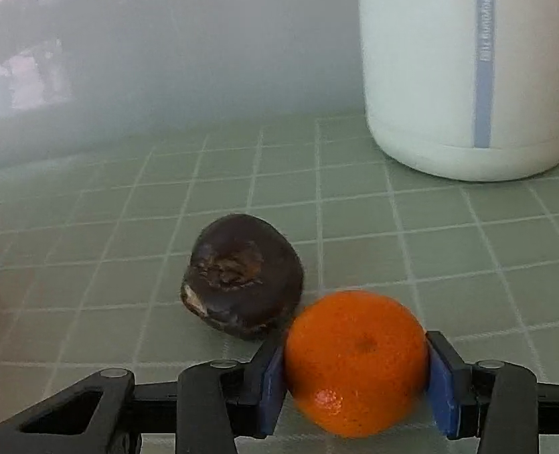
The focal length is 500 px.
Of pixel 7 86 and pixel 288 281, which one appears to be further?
pixel 7 86

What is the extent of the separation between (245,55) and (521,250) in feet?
0.82

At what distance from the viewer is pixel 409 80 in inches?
9.49

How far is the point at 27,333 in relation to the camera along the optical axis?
0.708 ft

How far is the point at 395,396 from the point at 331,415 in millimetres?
17

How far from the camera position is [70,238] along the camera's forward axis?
0.28 metres

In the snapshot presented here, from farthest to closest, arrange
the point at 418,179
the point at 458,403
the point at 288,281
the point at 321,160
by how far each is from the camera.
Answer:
the point at 321,160 > the point at 418,179 > the point at 288,281 > the point at 458,403

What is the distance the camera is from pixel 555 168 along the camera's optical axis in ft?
0.83

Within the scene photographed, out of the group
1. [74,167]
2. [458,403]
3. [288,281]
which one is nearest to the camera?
[458,403]

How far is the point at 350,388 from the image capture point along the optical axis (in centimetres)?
12.0

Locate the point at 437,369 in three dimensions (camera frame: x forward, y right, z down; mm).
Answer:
(115, 38, 35)

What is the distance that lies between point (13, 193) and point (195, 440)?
1.091ft

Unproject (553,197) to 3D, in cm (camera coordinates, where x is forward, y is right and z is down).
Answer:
(23.4, 14.2, -1.5)

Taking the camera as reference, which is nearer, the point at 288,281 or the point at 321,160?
the point at 288,281

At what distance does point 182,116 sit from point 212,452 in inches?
13.87

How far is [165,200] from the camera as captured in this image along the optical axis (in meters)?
0.29

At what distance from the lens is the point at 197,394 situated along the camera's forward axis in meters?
0.09

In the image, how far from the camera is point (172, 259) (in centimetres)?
24.5

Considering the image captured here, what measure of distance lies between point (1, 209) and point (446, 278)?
0.30 metres

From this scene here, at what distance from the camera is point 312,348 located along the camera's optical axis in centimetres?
12.7

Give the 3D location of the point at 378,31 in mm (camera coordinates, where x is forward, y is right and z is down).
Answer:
(245, 50, -103)
